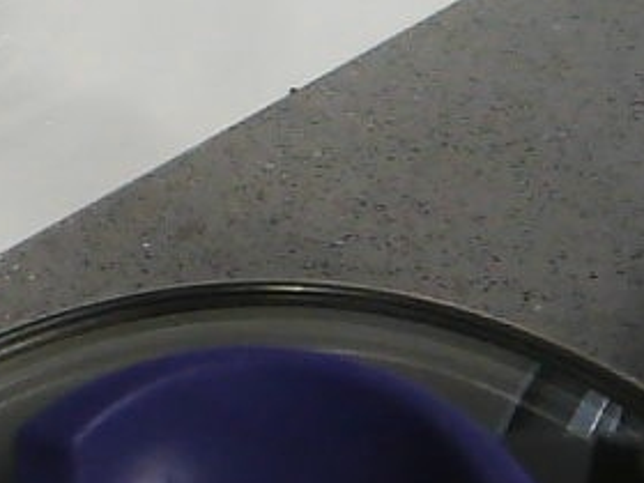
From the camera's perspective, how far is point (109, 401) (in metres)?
0.115

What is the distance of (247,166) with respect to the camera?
0.458 m

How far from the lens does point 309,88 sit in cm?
49.9

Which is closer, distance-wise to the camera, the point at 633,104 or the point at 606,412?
the point at 606,412

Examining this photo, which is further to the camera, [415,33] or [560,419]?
[415,33]

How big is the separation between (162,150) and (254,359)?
347 mm

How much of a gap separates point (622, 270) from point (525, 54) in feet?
0.465

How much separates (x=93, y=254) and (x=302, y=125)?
0.368ft

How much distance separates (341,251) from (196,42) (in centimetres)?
10.1

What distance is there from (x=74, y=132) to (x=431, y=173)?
142 mm

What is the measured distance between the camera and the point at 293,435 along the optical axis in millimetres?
117

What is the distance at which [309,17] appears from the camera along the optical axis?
0.481 m

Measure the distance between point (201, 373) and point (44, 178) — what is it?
0.316 metres

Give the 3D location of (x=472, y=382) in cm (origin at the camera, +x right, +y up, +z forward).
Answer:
(2.4, -2.3, 18.5)

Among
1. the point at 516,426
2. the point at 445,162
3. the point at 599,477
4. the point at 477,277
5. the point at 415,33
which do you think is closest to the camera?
the point at 599,477

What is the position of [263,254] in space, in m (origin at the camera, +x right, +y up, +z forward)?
(-0.022, -0.005, 0.420)

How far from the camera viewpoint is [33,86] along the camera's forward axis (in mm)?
392

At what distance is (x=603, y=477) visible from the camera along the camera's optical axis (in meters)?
0.108

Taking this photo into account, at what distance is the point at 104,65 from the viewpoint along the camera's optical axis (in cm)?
41.2

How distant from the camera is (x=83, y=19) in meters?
0.393

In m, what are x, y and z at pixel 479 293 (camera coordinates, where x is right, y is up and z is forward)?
(0.056, -0.018, 0.408)

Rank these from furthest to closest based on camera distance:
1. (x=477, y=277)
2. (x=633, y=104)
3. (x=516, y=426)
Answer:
(x=633, y=104)
(x=477, y=277)
(x=516, y=426)

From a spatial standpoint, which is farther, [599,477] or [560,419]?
[560,419]
